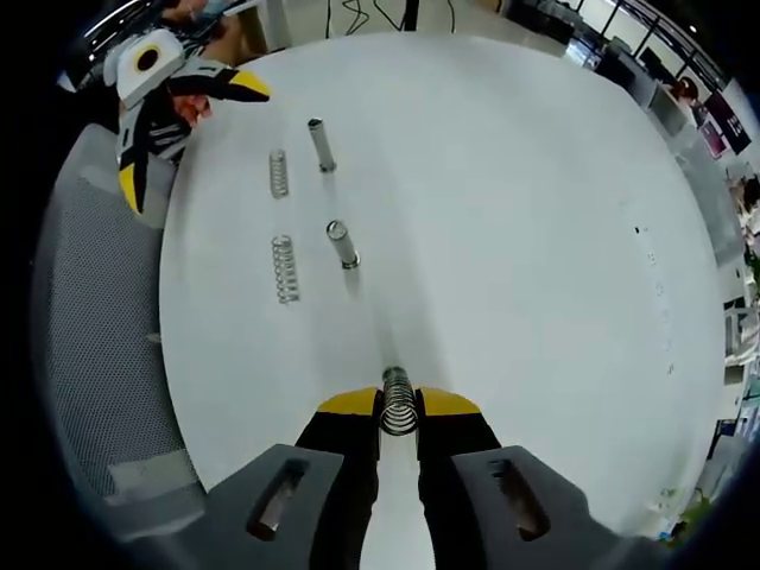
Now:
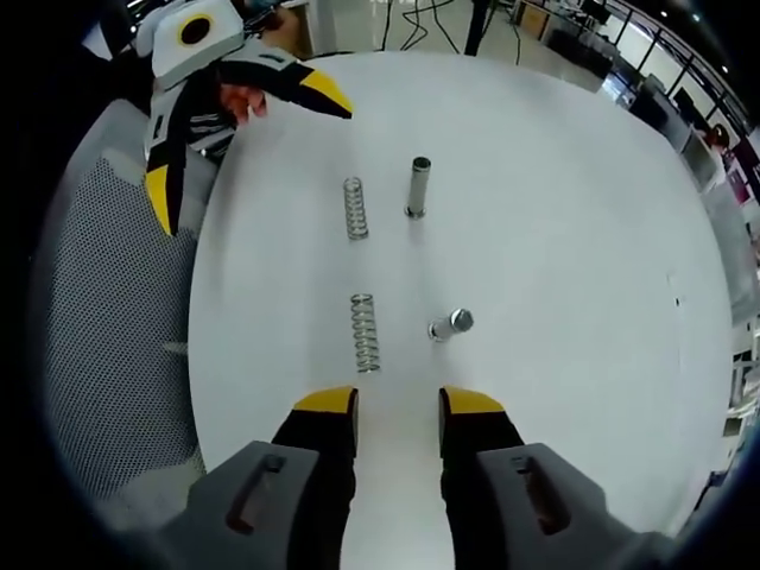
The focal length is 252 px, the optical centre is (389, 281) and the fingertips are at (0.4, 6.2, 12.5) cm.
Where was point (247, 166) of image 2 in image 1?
[200, 159]
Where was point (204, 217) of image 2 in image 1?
[168, 210]
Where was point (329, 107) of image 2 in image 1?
[253, 96]
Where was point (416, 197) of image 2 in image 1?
[322, 154]
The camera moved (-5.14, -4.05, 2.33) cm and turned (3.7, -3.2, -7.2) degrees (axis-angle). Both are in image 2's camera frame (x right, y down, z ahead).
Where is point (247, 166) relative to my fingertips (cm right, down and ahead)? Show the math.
Same point in image 1: (200, 159)
Lens distortion: too large to triangulate
Depth ~ 22.0 cm
Right of the camera ~ -15.3 cm
Down from the camera ~ -12.4 cm
Offset = (right, down, depth) - fingertips = (-15.3, -12.4, 22.0) - (0.4, 6.2, 12.5) = (-15.7, -18.6, 9.5) cm
Would the fingertips close on that exact spot? no
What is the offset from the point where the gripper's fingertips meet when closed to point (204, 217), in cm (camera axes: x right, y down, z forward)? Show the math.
Same point in image 1: (168, 210)
Lens distortion: too large to triangulate
Depth ~ 20.3 cm
Right of the camera ~ -19.1 cm
Down from the camera ~ -6.6 cm
Offset = (right, down, depth) - fingertips = (-19.1, -6.6, 20.3) - (0.4, 6.2, 12.5) = (-19.5, -12.8, 7.8) cm
Would the fingertips close on that exact spot? no
